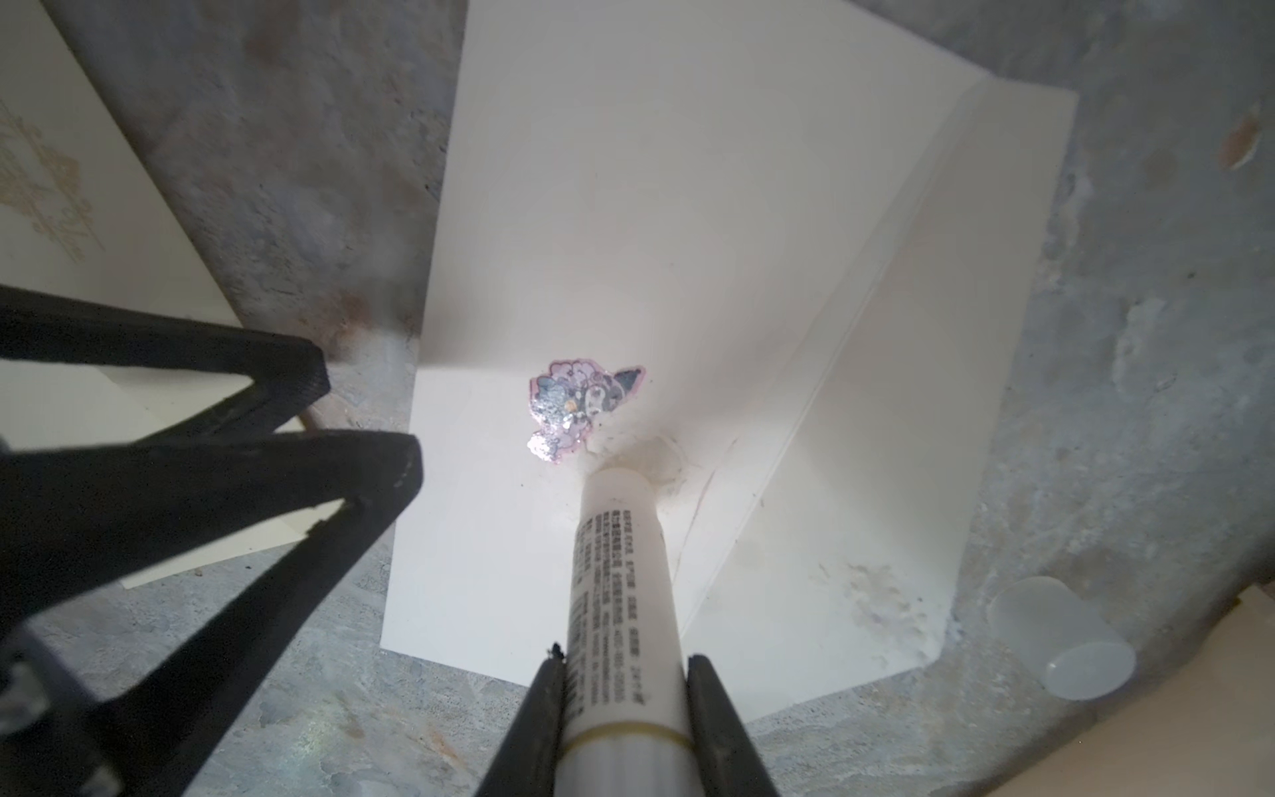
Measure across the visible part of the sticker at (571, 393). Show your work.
True span ~ 1.9 cm
Edges: (548, 369), (595, 417)
Span in the image = sqrt((595 - 548)**2 + (417 - 369)**2) = 67 px
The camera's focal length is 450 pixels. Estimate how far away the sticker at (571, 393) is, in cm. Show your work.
Distance = focal length * true span / span in the image = 450 * 1.9 / 67 = 12.8 cm
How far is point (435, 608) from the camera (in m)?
0.172
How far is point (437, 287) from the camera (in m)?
0.122
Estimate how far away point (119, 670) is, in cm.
19.8
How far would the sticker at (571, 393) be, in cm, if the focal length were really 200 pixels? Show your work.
Distance = focal length * true span / span in the image = 200 * 1.9 / 67 = 5.7 cm
